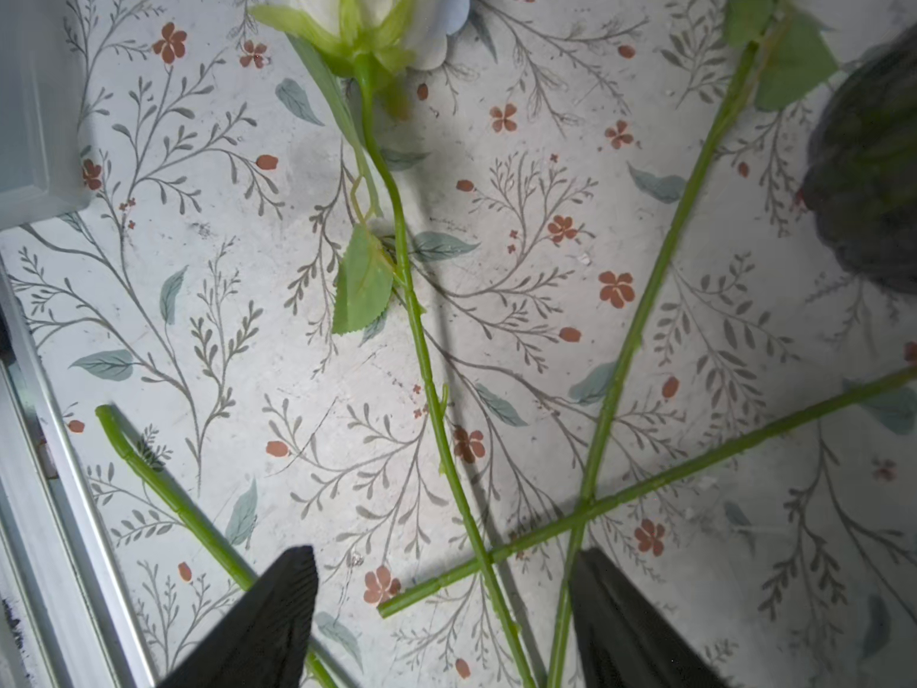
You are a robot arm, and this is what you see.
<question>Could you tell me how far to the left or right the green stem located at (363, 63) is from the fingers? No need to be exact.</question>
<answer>left 3 centimetres</answer>
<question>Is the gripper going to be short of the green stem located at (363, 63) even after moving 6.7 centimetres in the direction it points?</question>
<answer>yes</answer>
